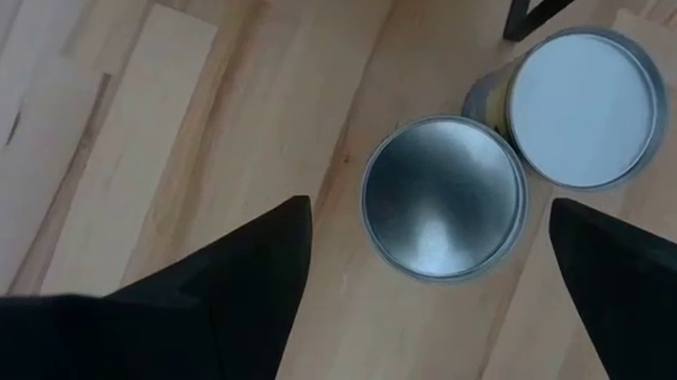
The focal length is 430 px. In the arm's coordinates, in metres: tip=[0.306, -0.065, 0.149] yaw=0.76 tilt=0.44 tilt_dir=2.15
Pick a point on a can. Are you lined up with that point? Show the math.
Can: pixel (445, 199)
Where the gripper would land: (413, 206)
Gap right in the picture ≈ 0.013 m
Gap up in the picture ≈ 0.003 m
Picture right, in the arm's axes = (cos(yaw), sin(yaw)) = (cos(0.76), sin(0.76)) = (0.725, 0.689)
Picture up, in the arm's axes = (-sin(yaw), cos(yaw)) = (-0.689, 0.725)
Move = gap right * picture right + gap up * picture up = 0.013 * (0.725, 0.689) + 0.003 * (-0.689, 0.725) = (0.007, 0.011) m
Goal = tip + move = (0.306, -0.065) + (0.007, 0.011) = (0.313, -0.054) m
Length of the move = sqrt(0.007^2 + 0.011^2) = 0.013 m
Lined up (within 0.02 m)? 0.013 < 0.02, so yes
